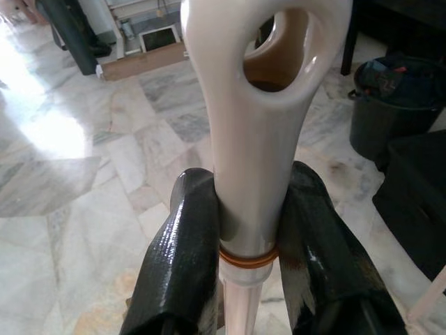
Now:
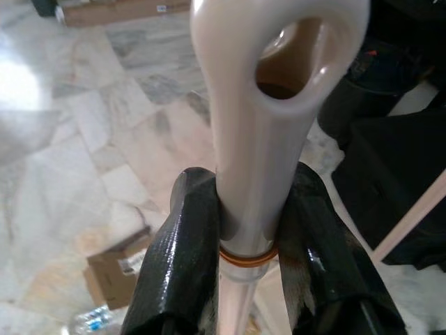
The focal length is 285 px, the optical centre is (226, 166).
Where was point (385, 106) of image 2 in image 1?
[423, 122]
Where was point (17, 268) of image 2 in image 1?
[63, 311]
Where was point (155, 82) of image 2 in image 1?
[185, 121]
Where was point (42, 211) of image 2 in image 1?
[85, 254]
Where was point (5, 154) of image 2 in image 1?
[53, 201]
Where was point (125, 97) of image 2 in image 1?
[157, 138]
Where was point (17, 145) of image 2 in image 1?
[63, 191]
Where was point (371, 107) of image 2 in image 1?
[407, 124]
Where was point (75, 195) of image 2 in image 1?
[114, 236]
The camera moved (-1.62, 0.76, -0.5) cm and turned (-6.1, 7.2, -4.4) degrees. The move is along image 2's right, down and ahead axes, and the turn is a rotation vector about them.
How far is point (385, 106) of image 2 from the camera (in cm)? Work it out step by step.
Same point in image 1: (423, 122)
Lens distortion: small
Without the rotation = (423, 122) rotated by (6.1, -7.2, 4.4) degrees = (381, 108)
Disparity in x = 381 - 385 = -4 px, too small to triangulate
Estimated depth: about 91.0 cm
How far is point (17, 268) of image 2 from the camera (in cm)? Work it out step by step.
Same point in image 1: (63, 311)
Lens distortion: small
Without the rotation = (63, 311) rotated by (6.1, -7.2, 4.4) degrees = (11, 271)
Disparity in x = 11 - 17 = -6 px, too small to triangulate
Estimated depth: about 81.5 cm
